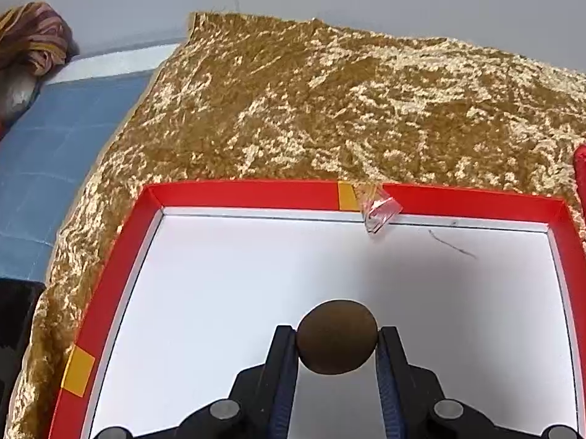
Operator: Do you think the brown ball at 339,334 is narrow enough for the gripper fingers if they open to 0.06 m? Answer yes or no.
Robot: Yes.
Operator: How do I get the gold cloth at 259,95 to the location of the brown ball at 339,334? Answer in camera directions: left/right, up/down, forward/back.
Robot: Right: 0.063 m, down: 0.147 m, back: 0.171 m.
